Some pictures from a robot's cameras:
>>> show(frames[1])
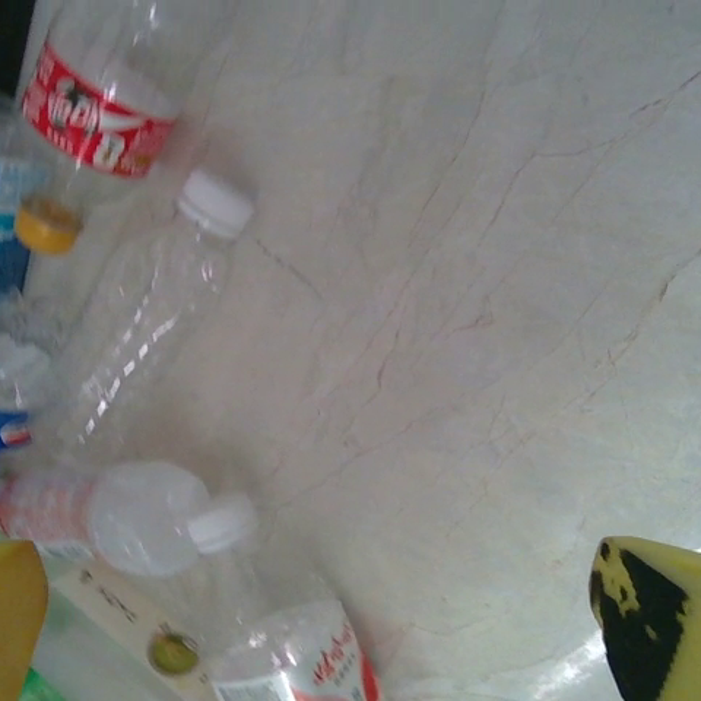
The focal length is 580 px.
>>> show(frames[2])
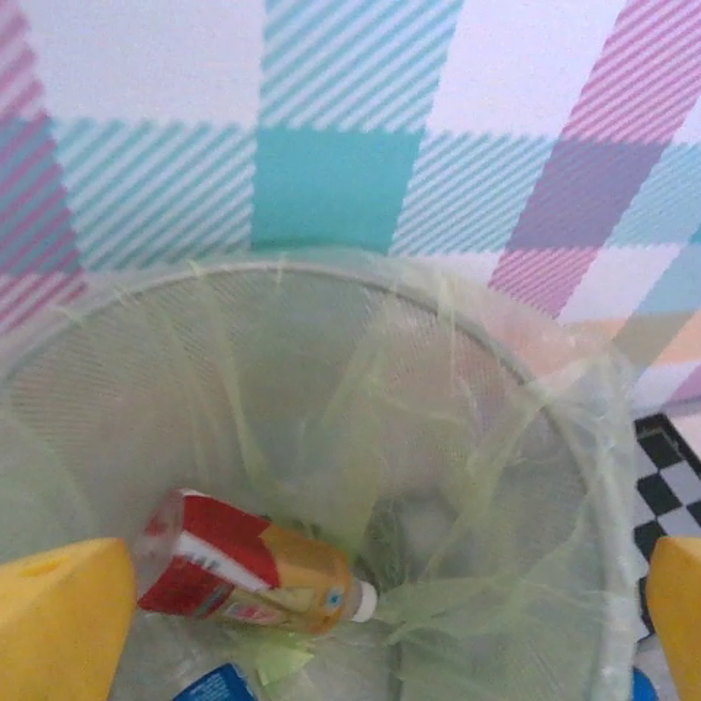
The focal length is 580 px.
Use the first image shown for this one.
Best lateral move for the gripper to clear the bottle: right.
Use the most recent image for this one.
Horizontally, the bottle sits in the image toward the left.
